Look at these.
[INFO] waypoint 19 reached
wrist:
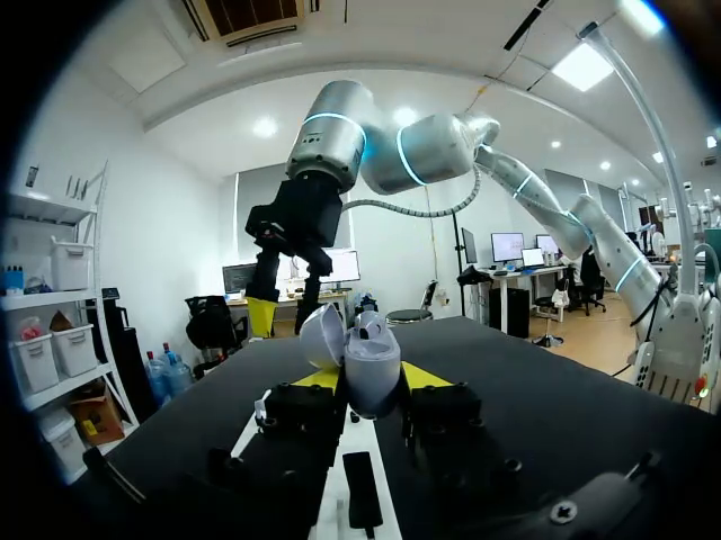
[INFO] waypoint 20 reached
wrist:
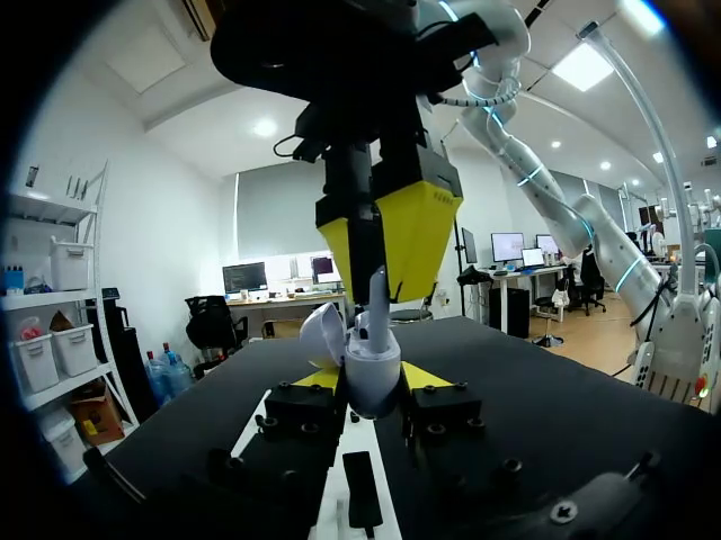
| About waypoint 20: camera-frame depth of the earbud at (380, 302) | 0.09 m |
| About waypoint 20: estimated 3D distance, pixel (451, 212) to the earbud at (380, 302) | 0.04 m |
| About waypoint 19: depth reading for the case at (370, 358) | 0.10 m |
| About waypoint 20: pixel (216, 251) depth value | 2.63 m |
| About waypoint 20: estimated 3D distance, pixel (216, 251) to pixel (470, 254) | 3.05 m |
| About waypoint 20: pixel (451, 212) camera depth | 0.07 m |
